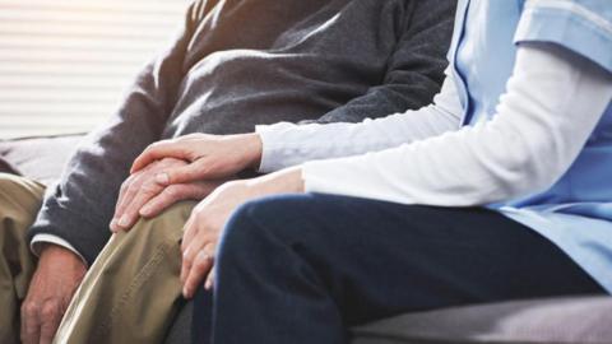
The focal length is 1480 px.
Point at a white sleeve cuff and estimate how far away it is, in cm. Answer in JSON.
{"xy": [52, 241], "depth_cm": 204.4}
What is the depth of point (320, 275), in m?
1.576
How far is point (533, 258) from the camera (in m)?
1.609
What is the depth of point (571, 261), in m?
1.619
